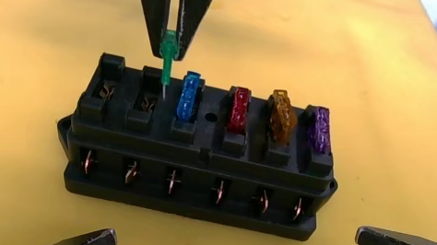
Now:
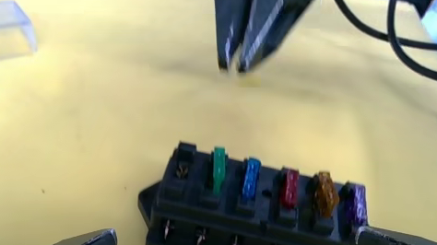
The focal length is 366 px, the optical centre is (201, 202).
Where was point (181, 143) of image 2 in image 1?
[104, 55]
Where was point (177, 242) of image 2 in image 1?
[101, 178]
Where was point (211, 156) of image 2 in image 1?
[144, 72]
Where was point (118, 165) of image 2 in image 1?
[36, 91]
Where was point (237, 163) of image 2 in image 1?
[177, 82]
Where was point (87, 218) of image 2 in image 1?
out of view
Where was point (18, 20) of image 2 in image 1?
out of view
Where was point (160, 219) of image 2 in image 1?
[79, 149]
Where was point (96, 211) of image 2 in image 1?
[4, 144]
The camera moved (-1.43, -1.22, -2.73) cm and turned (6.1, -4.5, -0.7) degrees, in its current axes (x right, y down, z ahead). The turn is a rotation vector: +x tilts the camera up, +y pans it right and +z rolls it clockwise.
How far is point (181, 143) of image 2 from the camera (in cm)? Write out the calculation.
In image 1: (104, 55)
Lens distortion: small
Without the rotation = (104, 55) rotated by (-6.1, 4.5, 0.7) degrees = (139, 100)
Shift in y = 100 - 143 = -43 px
Pixels from centre = 100 - 202 = -102 px
Depth = (focal length * move down - pixels from centre * move ahead) / shift = (366 * (-1.22) - (-102) * (-2.73)) / (-43) = (-446.52 - 278.46) / (-43) = -724.98 / (-43) = 16.9 cm
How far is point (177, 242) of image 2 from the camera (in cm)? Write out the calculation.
In image 1: (101, 178)
Lens distortion: small
Without the rotation = (101, 178) rotated by (-6.1, 4.5, 0.7) degrees = (132, 216)
Shift in x = 132 - 177 = -45 px
Pixels from centre = 132 - 201 = -69 px
Depth = (focal length * move right - pixels from centre * move ahead) / shift = (366 * (-1.43) - (-69) * (-2.73)) / (-45) = (-523.38 - 188.37) / (-45) = -711.75 / (-45) = 15.8 cm
